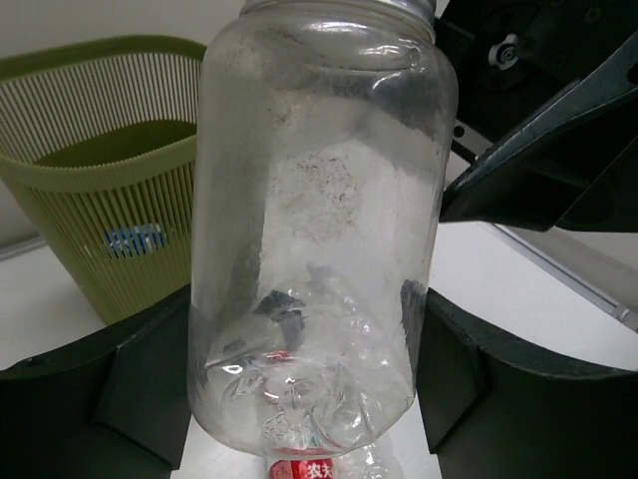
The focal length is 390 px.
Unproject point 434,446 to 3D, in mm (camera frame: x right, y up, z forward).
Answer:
(32, -57, 109)

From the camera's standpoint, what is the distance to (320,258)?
3.95 inches

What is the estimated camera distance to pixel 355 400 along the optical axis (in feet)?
0.350

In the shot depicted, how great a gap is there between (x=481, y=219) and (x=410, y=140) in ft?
0.201

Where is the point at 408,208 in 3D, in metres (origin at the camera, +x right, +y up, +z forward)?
(0.023, 0.010, 0.104)

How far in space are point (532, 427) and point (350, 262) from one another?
0.177 ft

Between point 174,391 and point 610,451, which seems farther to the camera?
point 174,391

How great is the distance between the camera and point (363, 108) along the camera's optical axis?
0.306 feet

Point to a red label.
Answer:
(317, 469)

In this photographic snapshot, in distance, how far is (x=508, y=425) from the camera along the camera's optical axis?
6.6 cm

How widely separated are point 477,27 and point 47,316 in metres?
0.578

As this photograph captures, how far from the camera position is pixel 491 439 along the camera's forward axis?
0.240ft

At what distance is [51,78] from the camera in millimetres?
407

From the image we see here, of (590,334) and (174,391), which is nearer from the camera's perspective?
(174,391)

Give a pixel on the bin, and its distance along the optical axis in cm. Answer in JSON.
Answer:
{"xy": [90, 210], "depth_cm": 29.6}

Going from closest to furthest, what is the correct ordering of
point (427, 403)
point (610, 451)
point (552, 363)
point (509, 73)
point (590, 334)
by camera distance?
point (610, 451) → point (552, 363) → point (427, 403) → point (509, 73) → point (590, 334)

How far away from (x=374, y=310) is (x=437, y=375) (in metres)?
0.025

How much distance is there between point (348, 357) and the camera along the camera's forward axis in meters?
0.105

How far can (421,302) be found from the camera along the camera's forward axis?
0.114 metres
